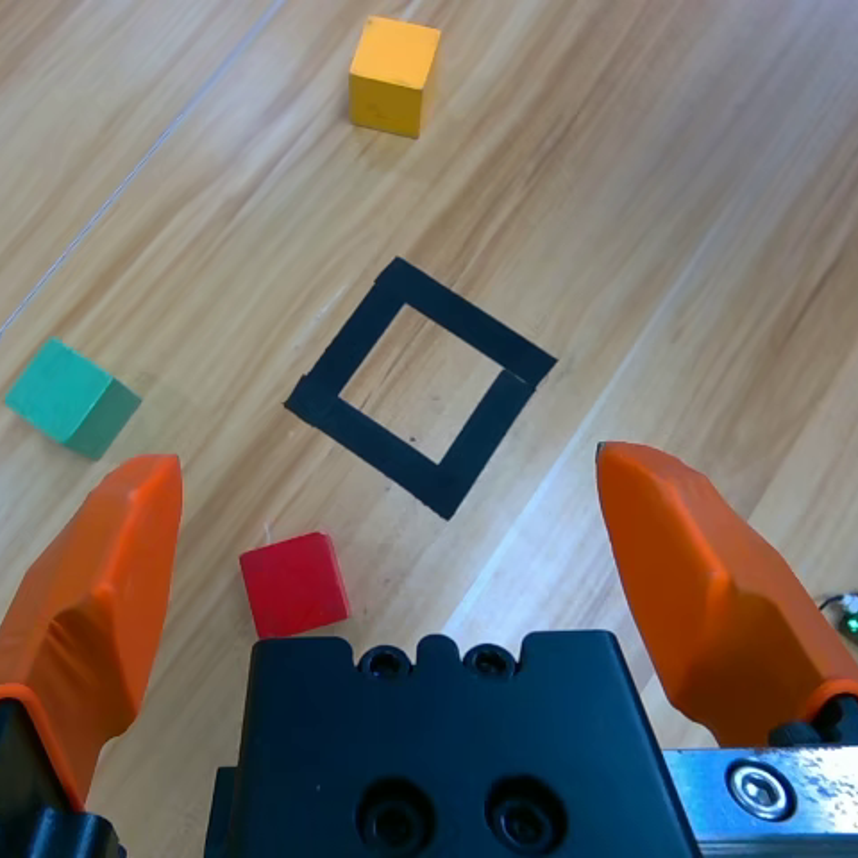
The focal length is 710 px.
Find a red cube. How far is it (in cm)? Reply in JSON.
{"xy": [295, 588], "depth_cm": 30.6}
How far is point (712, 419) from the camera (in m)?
0.353
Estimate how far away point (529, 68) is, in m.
0.402
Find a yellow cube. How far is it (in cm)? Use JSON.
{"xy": [390, 79], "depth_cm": 35.9}
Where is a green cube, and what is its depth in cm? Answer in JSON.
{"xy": [65, 394], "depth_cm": 33.2}
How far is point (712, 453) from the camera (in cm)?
34.9
